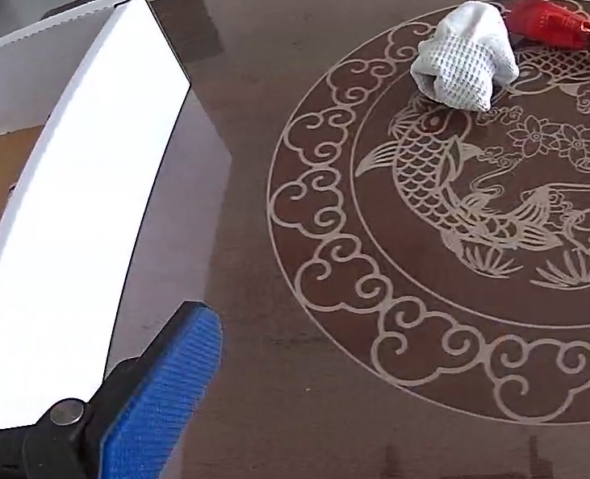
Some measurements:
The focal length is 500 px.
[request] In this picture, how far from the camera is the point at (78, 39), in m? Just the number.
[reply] 0.356
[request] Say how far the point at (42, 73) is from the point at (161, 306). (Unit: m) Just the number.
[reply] 0.240
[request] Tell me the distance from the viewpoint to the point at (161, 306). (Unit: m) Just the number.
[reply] 0.317
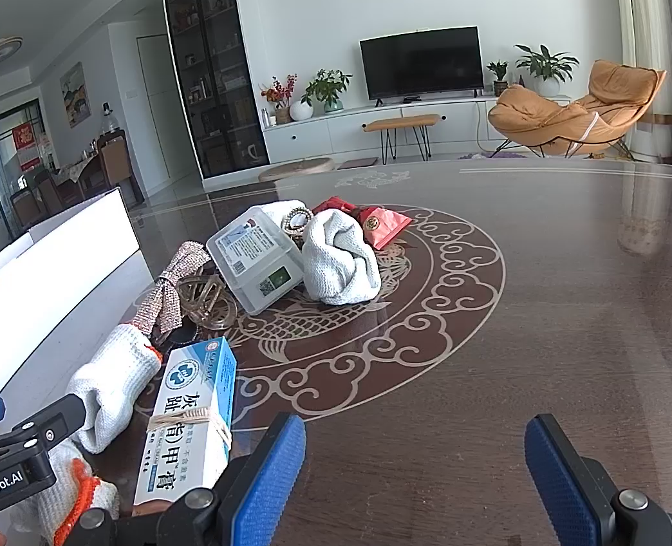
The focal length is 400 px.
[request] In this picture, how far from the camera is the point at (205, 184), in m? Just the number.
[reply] 3.873
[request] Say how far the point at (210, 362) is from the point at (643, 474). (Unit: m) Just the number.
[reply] 0.230
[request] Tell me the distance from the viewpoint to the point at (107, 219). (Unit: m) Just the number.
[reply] 0.512
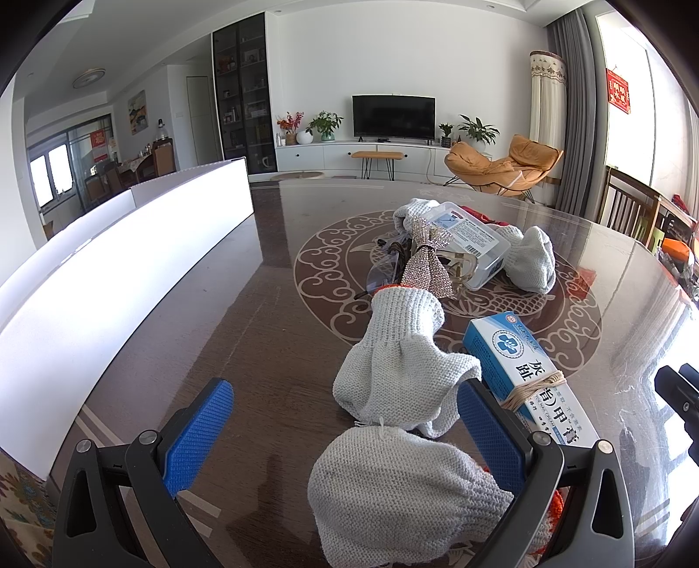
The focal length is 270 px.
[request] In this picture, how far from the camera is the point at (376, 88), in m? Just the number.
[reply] 2.261
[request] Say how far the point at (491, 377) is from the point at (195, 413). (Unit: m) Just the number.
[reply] 0.160
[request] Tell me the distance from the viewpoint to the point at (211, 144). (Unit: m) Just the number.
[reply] 3.649
